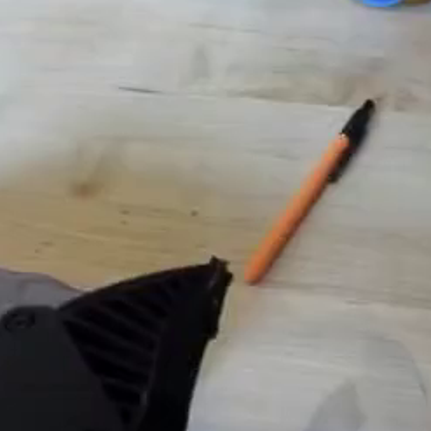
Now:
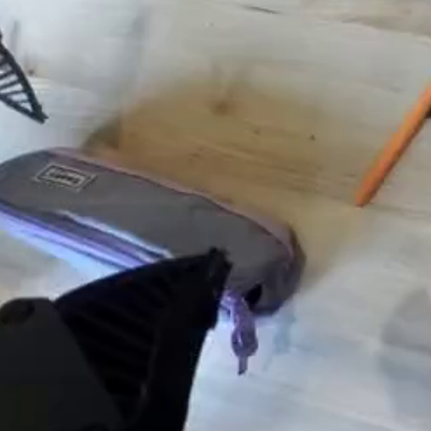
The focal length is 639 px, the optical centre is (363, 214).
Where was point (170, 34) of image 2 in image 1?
[30, 118]
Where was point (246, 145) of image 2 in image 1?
[112, 228]
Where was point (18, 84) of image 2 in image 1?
moved
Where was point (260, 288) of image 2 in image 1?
hidden
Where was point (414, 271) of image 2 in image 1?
[323, 358]
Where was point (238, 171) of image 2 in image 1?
[98, 259]
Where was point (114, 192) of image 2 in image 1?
out of view
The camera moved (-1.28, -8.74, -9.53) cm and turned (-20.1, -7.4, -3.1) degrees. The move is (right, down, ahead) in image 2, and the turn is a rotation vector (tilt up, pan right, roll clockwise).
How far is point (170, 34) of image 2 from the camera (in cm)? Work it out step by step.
In image 1: (30, 118)
Lens distortion: small
Without the rotation = (30, 118) rotated by (20.1, 7.4, 3.1) degrees = (107, -139)
Parallax in y = -139 - 34 = -173 px
Pixels from centre = -139 - 214 = -353 px
Depth = (focal length * move down - pixels from centre * move ahead) / parallax = (639 * (-8.74) - (-353) * (-9.53)) / (-173) = (-5584.86 - 3364.09) / (-173) = -8948.95 / (-173) = 51.7 cm
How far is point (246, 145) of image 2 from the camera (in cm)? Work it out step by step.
In image 1: (112, 228)
Lens distortion: small
Without the rotation = (112, 228) rotated by (20.1, 7.4, 3.1) degrees = (198, -12)
Parallax in y = -12 - 145 = -157 px
Pixels from centre = -12 - 214 = -226 px
Depth = (focal length * move down - pixels from centre * move ahead) / parallax = (639 * (-8.74) - (-226) * (-9.53)) / (-157) = (-5584.86 - 2153.78) / (-157) = -7738.64 / (-157) = 49.3 cm
